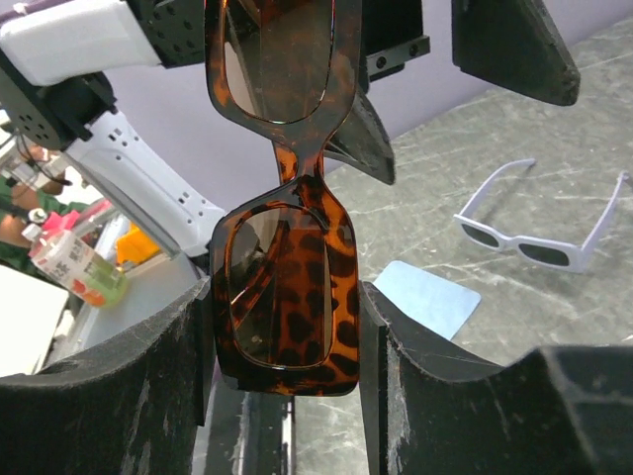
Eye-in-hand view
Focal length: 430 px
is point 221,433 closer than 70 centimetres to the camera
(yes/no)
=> yes
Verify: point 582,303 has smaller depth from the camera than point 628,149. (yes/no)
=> yes
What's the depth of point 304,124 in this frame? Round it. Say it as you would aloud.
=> twelve centimetres
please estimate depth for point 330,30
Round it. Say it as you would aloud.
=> twelve centimetres
